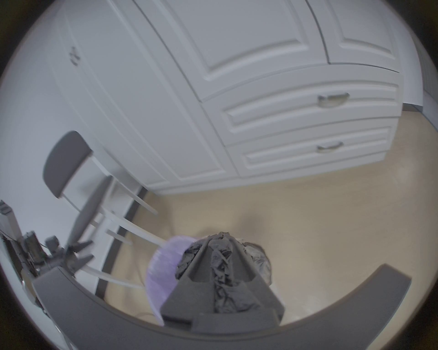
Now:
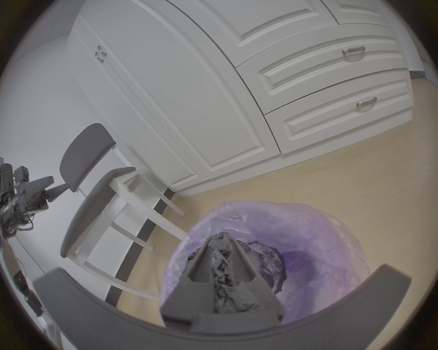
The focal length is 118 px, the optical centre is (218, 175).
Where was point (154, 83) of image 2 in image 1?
[125, 102]
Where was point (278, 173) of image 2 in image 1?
[237, 189]
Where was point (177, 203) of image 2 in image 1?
[150, 201]
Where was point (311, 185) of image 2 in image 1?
[259, 207]
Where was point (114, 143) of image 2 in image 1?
[91, 151]
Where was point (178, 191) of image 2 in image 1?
[153, 190]
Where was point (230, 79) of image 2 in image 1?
[195, 112]
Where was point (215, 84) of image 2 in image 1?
[181, 115]
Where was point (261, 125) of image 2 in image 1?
[222, 154]
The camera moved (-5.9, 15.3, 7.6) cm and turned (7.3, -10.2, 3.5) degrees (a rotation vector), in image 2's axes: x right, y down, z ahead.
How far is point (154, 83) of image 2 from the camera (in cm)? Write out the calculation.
Match in image 1: (125, 102)
Lens distortion: too large to triangulate
Estimated depth ≈ 36.9 cm
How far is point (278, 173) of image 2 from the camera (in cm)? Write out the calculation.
Match in image 1: (237, 189)
Lens distortion: small
With the camera's turn undone = (237, 189) rotated by (-7.3, 10.2, -3.5) degrees = (262, 204)
Parallax in y = 204 - 173 = 31 px
Pixels from centre = 204 - 175 = 29 px
Depth = (focal length × move down - pixels from centre × move ahead) / parallax = (118 × 15.3 - 29 × 7.6) / 31 = (1805.4 - 220.4) / 31 = 1585 / 31 = 51.1 cm
